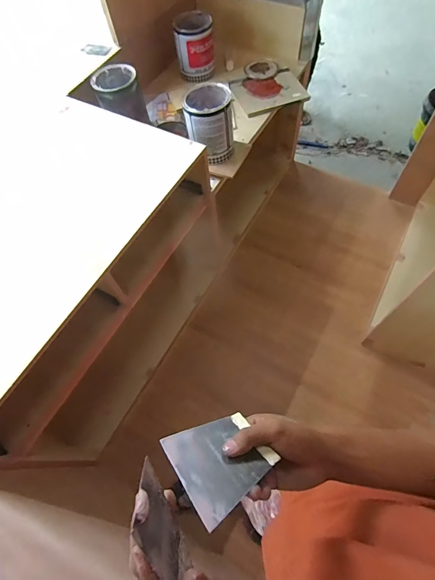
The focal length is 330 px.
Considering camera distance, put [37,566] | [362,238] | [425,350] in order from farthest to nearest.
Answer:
1. [362,238]
2. [425,350]
3. [37,566]

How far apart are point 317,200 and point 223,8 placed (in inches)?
41.63

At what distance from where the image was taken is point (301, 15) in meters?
1.40

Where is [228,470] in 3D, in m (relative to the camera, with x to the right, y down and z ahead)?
(0.011, 0.188, 0.342)

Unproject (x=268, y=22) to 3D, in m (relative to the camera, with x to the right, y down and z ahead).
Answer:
(0.232, -1.215, 1.497)

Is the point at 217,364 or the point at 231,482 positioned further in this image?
the point at 217,364

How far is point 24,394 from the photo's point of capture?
88.6 cm

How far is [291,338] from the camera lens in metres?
1.57

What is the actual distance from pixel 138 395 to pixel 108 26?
1.52 m

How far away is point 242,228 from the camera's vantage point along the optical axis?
5.794 feet

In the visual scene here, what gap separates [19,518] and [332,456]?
645 millimetres

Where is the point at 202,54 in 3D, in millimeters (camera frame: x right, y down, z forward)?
(-65, -1033, 1444)

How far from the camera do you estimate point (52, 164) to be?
1064 millimetres

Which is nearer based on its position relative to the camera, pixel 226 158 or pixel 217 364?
pixel 226 158

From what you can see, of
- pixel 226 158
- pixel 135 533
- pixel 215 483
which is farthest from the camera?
pixel 226 158

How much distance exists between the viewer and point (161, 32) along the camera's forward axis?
147.4 cm

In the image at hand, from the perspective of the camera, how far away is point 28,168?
1059mm

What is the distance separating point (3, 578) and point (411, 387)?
59.24 inches

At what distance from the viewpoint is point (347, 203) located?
6.309 feet

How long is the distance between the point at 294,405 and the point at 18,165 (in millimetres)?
1384

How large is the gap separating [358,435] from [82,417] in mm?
1252

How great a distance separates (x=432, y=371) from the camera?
142.8cm

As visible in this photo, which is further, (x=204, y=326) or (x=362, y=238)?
(x=362, y=238)
